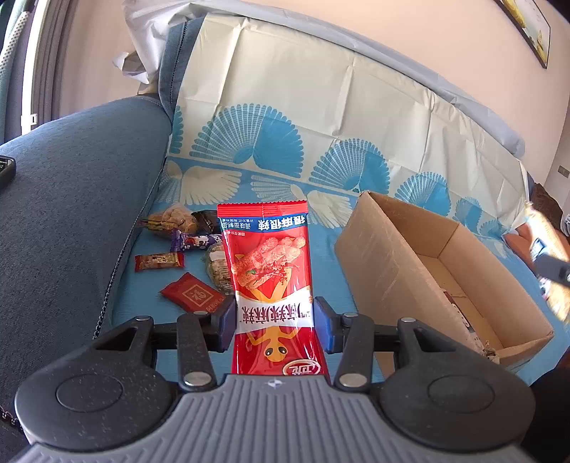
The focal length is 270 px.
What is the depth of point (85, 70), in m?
0.548
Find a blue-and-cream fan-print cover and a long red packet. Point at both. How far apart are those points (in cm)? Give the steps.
Blue-and-cream fan-print cover: at (240, 132), depth: about 57.8 cm
Long red packet: at (266, 237), depth: about 16.9 cm
Gap across the image: about 25.8 cm
Depth gap = 57.8 - 16.9 = 40.9 cm
Straight-line distance = sqrt(gap across the image^2 + depth gap^2) = sqrt(25.8^2 + 40.9^2) = 48.4 cm
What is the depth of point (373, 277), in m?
0.353
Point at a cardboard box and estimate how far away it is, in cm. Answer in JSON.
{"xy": [398, 251], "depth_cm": 30.8}
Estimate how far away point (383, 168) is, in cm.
72.4
